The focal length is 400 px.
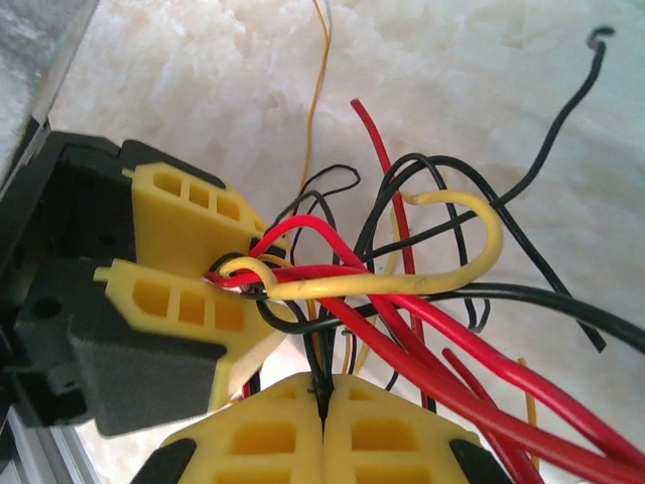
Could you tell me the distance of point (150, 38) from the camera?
345 millimetres

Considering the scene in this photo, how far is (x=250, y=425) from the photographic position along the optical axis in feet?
0.234

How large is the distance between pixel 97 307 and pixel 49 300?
10 millimetres

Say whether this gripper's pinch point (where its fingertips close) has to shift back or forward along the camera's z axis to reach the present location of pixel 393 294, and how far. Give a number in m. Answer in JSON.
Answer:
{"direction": "back", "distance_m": 0.018}

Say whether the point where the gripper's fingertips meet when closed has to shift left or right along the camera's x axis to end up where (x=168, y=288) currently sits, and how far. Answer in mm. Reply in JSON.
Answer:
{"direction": "left", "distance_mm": 43}

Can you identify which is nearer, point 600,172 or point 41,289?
point 41,289

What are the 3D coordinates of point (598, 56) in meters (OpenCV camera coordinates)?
(0.126, -0.087, 0.179)

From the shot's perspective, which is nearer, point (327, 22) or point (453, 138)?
point (453, 138)

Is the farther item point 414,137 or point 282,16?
point 282,16

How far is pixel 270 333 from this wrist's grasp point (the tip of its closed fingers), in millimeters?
33

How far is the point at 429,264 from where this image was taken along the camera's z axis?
19.1 cm

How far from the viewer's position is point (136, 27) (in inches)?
14.16

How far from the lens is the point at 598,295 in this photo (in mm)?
158

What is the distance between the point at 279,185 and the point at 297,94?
0.204 feet

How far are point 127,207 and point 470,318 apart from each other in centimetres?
14.4

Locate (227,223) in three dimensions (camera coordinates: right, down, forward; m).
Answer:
(-0.034, -0.008, 0.140)

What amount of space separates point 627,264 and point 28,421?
217mm

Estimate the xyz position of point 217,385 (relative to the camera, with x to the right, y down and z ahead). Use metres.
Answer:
(-0.029, 0.039, 0.110)

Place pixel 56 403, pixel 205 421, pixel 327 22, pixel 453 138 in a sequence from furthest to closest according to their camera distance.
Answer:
pixel 327 22 → pixel 453 138 → pixel 56 403 → pixel 205 421

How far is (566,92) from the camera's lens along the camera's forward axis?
0.596 feet

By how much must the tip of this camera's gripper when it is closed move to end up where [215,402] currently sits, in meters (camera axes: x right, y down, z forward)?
(-0.032, 0.011, 0.023)

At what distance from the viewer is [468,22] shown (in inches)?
8.37

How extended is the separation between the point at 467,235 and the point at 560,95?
0.257 feet

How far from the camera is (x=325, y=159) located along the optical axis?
0.763 feet

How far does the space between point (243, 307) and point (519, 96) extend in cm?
16.7

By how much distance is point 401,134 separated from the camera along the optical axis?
214 millimetres

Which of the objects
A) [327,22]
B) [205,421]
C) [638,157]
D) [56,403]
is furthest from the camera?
[327,22]
